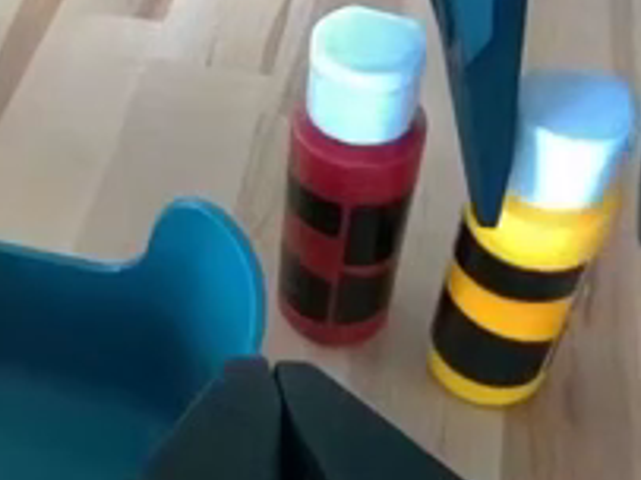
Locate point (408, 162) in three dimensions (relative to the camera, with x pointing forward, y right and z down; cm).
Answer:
(25.5, 2.1, -1.9)

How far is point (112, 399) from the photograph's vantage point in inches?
10.84

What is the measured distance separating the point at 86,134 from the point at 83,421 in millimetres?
120

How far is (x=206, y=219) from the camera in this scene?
225 mm

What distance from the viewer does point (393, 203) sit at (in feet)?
0.858

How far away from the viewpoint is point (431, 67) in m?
0.393

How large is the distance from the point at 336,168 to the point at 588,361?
106 mm

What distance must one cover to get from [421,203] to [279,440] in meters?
0.265

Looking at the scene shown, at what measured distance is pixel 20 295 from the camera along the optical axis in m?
0.258

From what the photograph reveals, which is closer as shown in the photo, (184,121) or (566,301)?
(566,301)

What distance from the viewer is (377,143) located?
9.78 inches

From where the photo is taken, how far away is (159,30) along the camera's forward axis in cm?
39.6

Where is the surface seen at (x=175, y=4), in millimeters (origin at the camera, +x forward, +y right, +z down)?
(407, -59, -94)

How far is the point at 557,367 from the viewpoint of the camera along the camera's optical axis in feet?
1.004

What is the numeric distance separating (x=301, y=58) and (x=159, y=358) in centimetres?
16.5

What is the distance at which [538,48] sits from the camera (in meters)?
0.404

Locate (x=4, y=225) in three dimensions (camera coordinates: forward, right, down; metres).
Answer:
(0.324, -0.103, -0.005)

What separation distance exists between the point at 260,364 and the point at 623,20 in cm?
35.2

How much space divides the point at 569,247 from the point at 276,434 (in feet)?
0.556
